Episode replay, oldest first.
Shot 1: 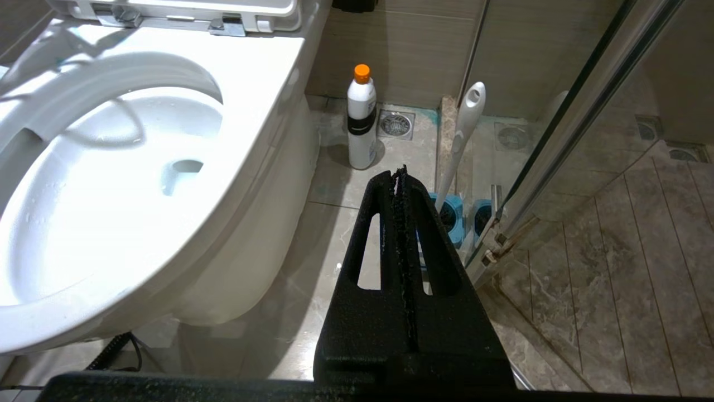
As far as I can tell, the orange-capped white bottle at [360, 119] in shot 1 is 0.771 meters from the camera.
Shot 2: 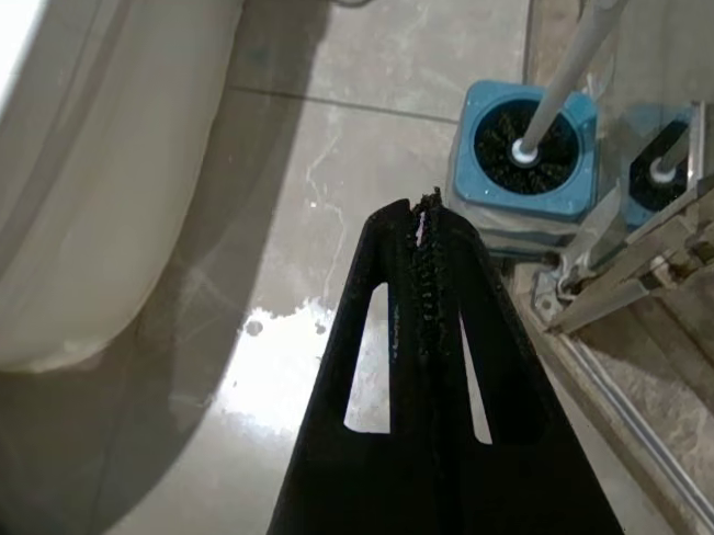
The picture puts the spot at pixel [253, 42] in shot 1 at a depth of 0.527 meters.
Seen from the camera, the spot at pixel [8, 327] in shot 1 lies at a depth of 0.313 meters.
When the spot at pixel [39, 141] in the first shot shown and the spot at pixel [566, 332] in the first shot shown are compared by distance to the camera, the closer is the spot at pixel [39, 141] in the first shot shown.
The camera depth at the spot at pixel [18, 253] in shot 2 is 0.358 meters.
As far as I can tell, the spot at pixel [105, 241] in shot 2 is 0.562 meters from the camera.
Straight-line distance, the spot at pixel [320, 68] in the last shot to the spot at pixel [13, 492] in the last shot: 0.522 meters.
